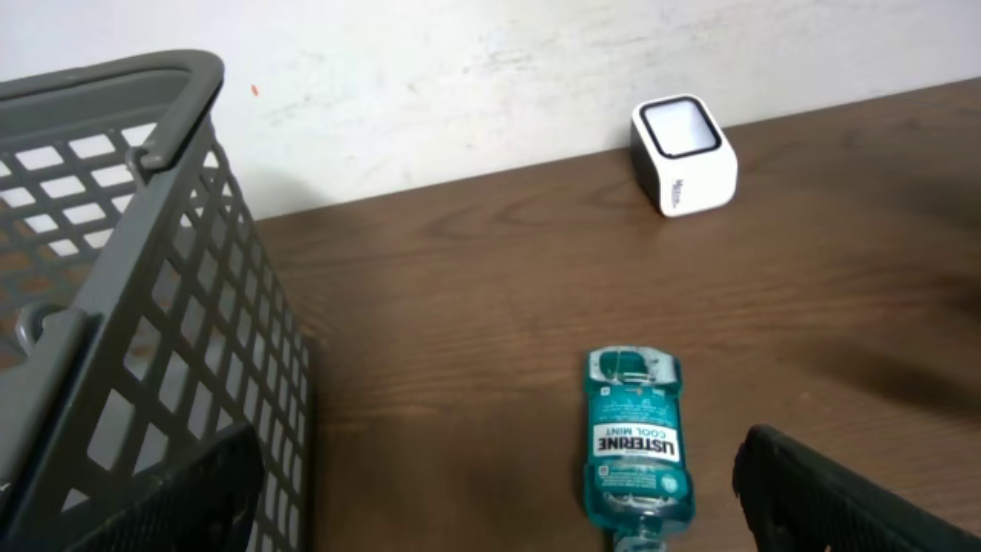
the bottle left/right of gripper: right
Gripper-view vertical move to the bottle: down
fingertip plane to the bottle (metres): 0.156
